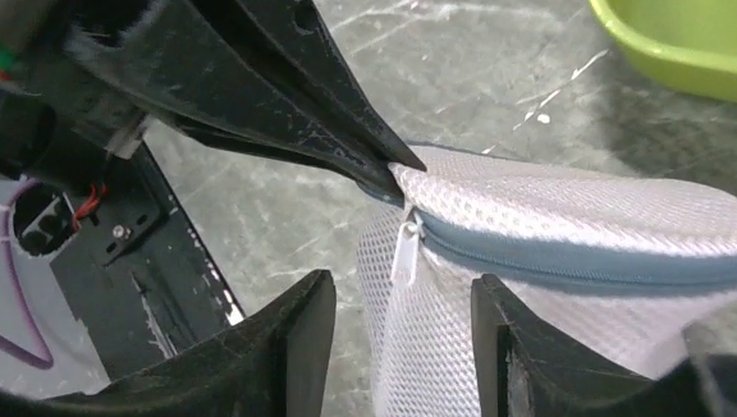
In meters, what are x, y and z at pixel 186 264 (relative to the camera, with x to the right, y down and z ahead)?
(-0.142, 0.044, 0.450)

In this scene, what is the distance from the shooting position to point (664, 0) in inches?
13.95

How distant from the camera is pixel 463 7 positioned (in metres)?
0.42

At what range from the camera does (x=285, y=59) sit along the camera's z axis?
5.81 inches

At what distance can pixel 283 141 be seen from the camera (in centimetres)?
15.8

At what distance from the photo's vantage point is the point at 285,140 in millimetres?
159

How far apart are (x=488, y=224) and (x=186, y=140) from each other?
15.19 inches

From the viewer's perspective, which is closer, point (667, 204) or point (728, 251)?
point (728, 251)

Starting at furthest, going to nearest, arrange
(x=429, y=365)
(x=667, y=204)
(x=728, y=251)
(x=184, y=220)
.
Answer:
(x=184, y=220)
(x=429, y=365)
(x=667, y=204)
(x=728, y=251)

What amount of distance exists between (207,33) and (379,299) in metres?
0.14

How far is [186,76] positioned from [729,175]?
0.32 meters

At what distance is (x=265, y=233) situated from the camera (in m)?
0.43

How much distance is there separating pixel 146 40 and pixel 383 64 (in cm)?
33.5

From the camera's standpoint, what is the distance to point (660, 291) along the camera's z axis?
0.16 metres

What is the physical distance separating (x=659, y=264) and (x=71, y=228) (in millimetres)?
486

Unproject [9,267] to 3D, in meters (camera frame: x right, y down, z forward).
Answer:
(-0.312, 0.053, 0.515)

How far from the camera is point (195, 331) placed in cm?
43.1

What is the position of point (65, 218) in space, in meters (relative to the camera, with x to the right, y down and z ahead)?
(-0.261, 0.009, 0.507)

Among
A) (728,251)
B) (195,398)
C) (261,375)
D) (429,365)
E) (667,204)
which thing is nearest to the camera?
(195,398)

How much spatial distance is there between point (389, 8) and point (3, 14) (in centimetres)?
37.3

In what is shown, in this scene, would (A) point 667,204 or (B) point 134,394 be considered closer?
(B) point 134,394

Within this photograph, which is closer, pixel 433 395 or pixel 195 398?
pixel 195 398

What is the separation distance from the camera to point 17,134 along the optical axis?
0.41 metres
